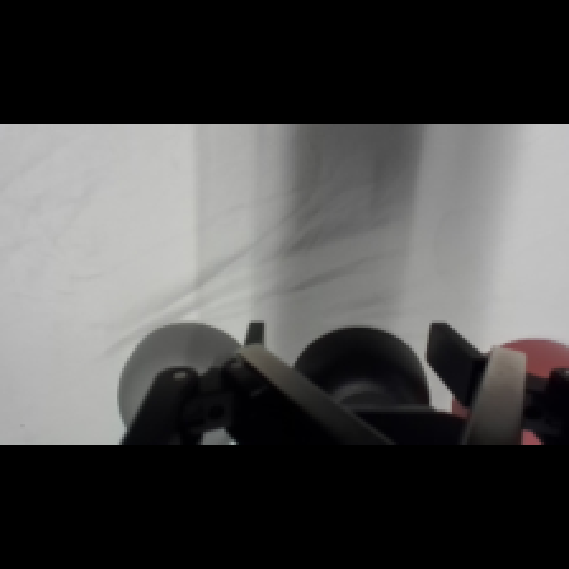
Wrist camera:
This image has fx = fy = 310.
### What's the range from the camera to the spot at <364, 344> in m? Just the number.
0.36

### What's the distance between the spot at <389, 336> and the spot at <428, 199> in m? Just the number.
0.16

### What's the range from the camera to the spot at <242, 240> in m? Just the number.
0.36

### What is the depth value of the spot at <146, 356> in m? Just the number.
0.36

### Depth estimate for the spot at <389, 336>, please. (Unit: m) Just the number.
0.37

